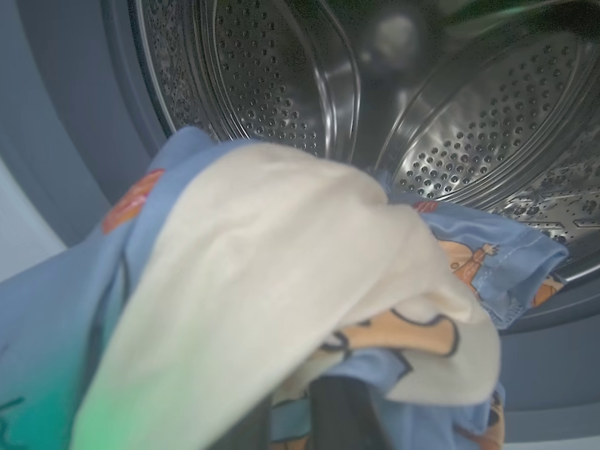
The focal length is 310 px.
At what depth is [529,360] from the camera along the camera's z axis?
0.500 feet

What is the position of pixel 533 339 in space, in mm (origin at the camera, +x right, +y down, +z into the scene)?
(128, 63, 160)

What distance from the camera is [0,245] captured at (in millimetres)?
110

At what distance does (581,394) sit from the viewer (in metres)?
0.128

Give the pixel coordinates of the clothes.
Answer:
(273, 262)

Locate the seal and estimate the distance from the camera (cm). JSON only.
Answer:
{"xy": [585, 355], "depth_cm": 13.8}

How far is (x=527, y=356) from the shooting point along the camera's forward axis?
0.507 feet

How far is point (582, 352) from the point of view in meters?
0.140

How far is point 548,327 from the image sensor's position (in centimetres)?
16.0

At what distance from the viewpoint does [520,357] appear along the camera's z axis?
0.513 ft

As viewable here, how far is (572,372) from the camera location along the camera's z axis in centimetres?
13.7
